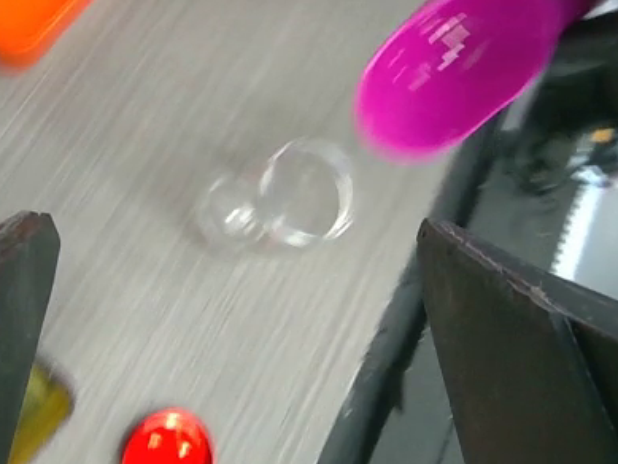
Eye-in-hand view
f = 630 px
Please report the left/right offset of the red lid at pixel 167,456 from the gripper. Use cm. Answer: 5.2 cm left
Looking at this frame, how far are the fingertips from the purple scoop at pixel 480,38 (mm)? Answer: 185 mm
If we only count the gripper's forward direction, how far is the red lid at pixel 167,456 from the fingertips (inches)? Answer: 1.2 in
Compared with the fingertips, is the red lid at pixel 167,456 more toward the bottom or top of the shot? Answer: bottom
